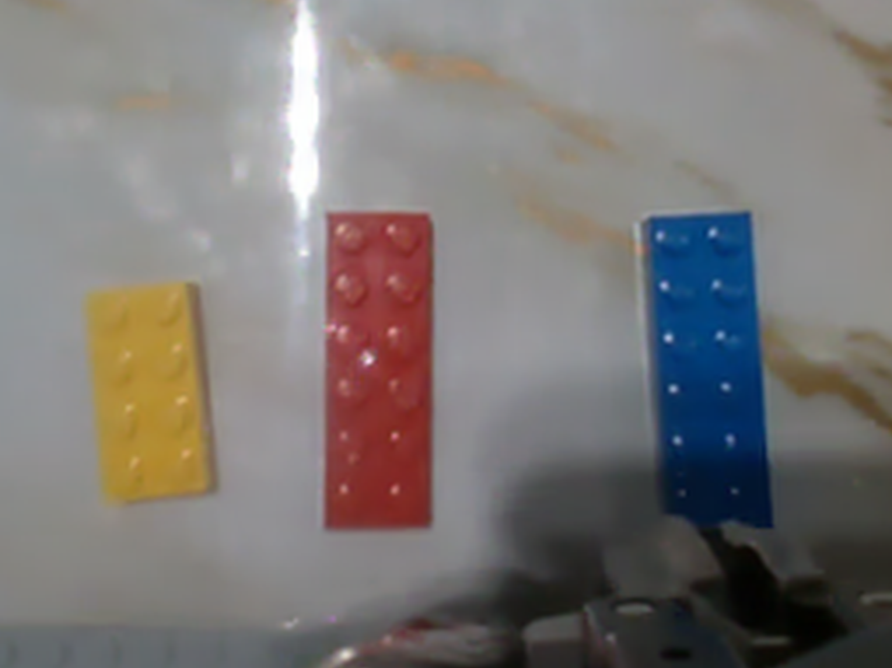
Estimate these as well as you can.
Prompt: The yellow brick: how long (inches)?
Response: 1.2 inches.

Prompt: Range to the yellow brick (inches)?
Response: 9.6 inches.

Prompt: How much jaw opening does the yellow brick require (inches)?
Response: 0.7 inches.

